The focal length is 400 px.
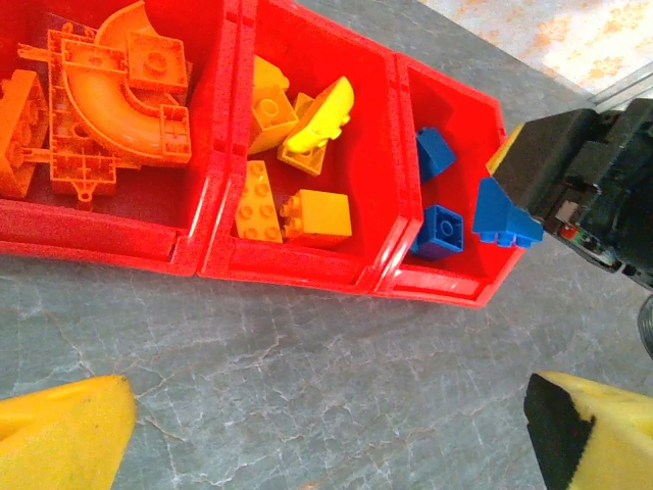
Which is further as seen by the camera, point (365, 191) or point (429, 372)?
point (429, 372)

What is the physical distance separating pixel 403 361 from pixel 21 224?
0.27m

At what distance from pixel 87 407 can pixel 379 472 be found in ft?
0.84

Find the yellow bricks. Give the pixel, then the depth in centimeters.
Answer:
(297,157), 30.0 centimeters

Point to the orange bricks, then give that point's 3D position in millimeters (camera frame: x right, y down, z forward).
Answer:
(113, 97), at (-117, -84, 225)

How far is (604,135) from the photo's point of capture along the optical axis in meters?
0.20

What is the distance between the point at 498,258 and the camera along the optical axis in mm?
326

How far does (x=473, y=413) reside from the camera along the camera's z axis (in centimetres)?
34.3

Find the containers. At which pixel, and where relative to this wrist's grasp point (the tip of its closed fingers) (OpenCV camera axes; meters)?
(285,267), offset (-0.024, -0.021, 0.157)

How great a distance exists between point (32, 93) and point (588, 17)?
0.67 meters

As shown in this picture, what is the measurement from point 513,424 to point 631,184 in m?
0.26

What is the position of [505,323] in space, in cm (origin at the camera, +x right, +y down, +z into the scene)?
(18.3, 7.7, 39.7)

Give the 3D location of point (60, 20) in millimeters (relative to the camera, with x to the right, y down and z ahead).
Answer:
(-167, -144, 254)

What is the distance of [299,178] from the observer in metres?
0.32

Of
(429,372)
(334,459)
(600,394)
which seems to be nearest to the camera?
(600,394)

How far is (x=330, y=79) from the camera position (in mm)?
313

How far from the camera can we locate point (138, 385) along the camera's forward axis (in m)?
0.23

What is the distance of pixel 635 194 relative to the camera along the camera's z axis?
182 mm

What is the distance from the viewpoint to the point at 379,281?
28.1 centimetres

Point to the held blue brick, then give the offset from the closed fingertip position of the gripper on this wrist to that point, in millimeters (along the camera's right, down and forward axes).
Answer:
(504, 214), offset (114, -54, 158)

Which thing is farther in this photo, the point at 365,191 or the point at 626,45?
the point at 626,45
